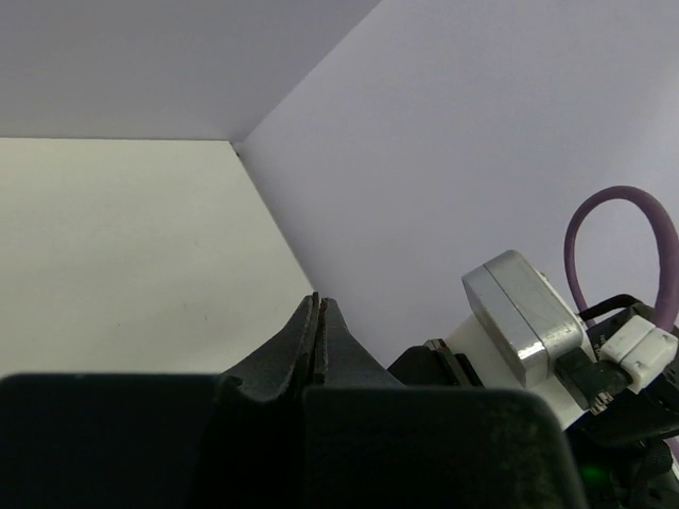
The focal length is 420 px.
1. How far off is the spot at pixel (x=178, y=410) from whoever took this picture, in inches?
About 1.3 in
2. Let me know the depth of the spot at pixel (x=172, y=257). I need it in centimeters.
About 64.7 cm
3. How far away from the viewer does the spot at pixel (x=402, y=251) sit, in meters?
About 0.798 m
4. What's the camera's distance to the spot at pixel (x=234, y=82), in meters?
About 0.707 m
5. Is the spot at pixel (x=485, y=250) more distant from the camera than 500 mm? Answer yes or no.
Yes
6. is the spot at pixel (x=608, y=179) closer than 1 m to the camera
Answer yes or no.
Yes
